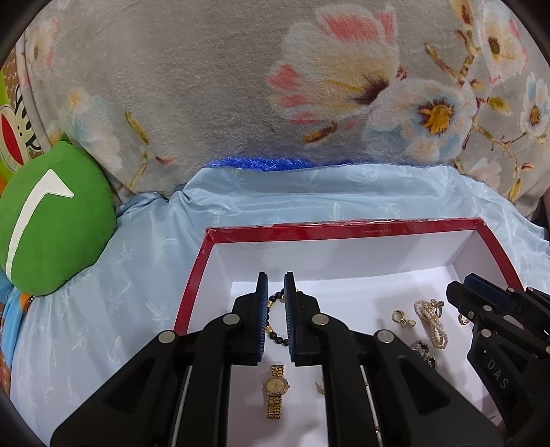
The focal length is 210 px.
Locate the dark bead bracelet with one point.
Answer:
(275, 318)

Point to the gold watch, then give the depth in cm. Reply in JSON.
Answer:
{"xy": [275, 390], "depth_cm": 14.8}

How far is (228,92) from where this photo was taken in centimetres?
24.3

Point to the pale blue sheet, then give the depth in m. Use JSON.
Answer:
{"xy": [138, 254], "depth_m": 0.270}

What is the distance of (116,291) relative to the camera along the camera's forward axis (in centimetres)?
22.9

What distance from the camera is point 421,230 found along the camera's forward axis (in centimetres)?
17.9

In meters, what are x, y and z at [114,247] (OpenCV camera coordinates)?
(-0.277, 0.042, 0.287)

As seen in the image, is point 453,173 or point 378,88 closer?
point 378,88

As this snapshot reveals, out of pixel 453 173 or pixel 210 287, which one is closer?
pixel 210 287

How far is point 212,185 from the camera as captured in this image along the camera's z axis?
1.038ft

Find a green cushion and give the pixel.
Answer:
(55,220)

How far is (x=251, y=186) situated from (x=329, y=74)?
0.197 m

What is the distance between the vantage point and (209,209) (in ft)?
1.059

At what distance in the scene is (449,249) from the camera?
0.197 metres

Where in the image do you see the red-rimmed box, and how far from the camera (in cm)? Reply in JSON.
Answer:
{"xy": [344, 231], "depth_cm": 18.4}

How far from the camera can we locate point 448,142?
10.11 inches

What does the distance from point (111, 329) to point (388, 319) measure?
1.114 ft

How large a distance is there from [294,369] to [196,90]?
1.151ft

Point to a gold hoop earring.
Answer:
(402,318)

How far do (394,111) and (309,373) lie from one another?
34.6cm

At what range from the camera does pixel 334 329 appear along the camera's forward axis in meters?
0.067

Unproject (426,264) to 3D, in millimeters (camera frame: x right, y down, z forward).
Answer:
(194, 53, 218)

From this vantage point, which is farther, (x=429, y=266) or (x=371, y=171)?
(x=371, y=171)
